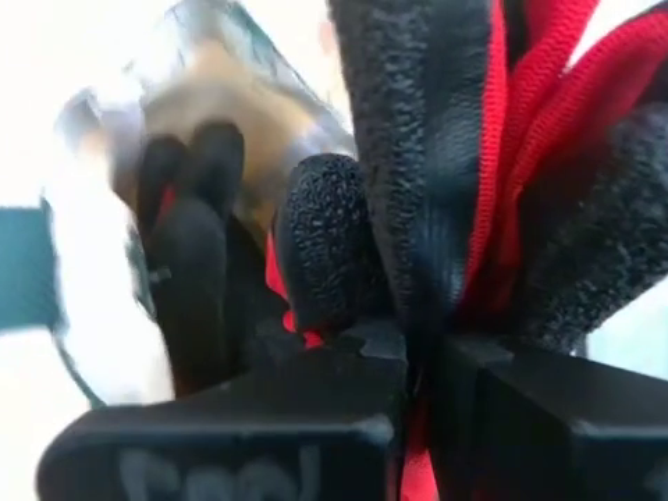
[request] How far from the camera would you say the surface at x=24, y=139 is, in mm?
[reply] About 220 mm.
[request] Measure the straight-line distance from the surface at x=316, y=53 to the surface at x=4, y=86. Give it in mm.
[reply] Somewhere around 176 mm.
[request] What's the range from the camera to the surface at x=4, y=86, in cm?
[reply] Maybe 22.2 cm.
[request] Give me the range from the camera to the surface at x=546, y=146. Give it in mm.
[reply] 75 mm or so.
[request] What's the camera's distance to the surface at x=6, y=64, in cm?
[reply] Approximately 22.4 cm.
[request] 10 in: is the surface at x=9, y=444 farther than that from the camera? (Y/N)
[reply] N
